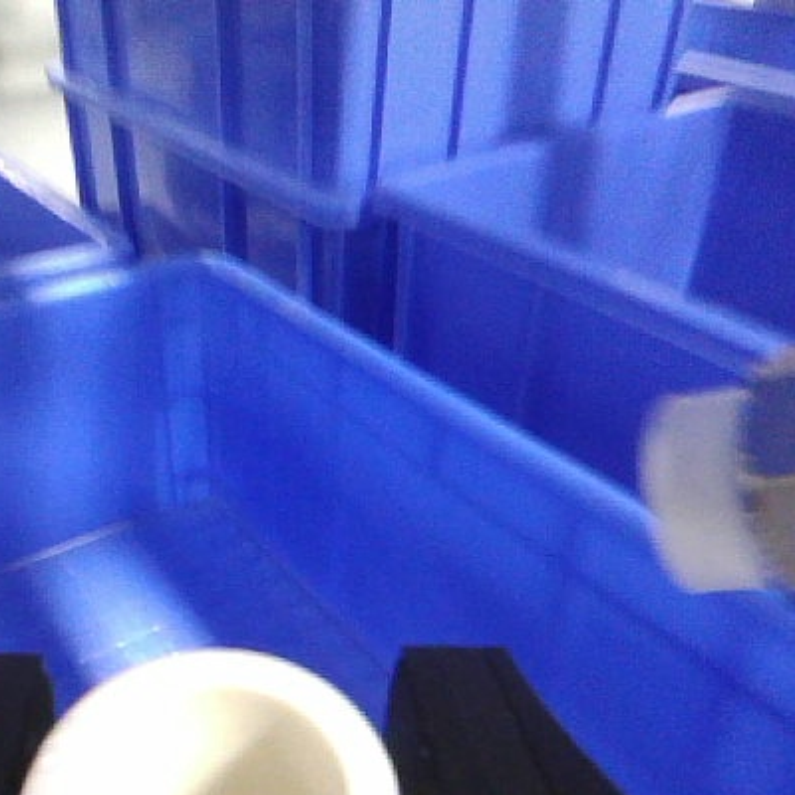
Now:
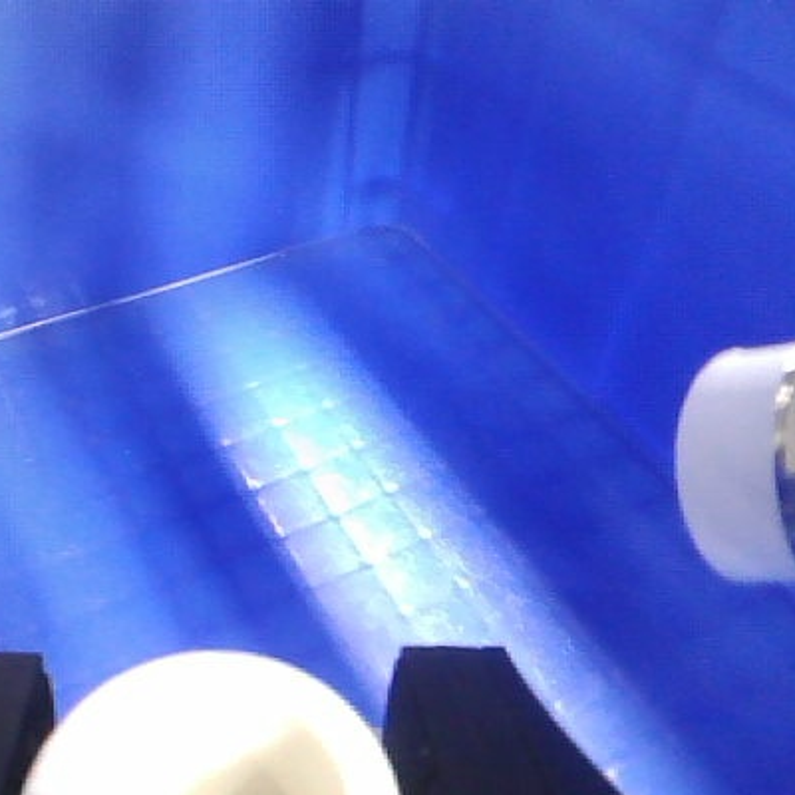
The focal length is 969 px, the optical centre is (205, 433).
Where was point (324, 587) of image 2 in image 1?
hidden
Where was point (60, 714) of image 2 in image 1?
out of view
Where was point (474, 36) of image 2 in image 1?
[232, 383]
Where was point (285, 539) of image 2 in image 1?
hidden
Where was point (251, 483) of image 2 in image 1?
hidden
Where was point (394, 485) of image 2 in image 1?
hidden
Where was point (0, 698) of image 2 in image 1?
on the gripper
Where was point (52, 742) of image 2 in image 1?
on the gripper
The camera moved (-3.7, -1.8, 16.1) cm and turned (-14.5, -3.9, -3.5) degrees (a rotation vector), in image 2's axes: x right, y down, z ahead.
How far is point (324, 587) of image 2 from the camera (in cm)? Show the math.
Same point in image 1: hidden, so can't triangulate
Estimated depth ≈ 29.9 cm
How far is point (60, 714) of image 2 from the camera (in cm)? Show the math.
Same point in image 1: out of view, so can't triangulate
Estimated depth ≈ 28.3 cm
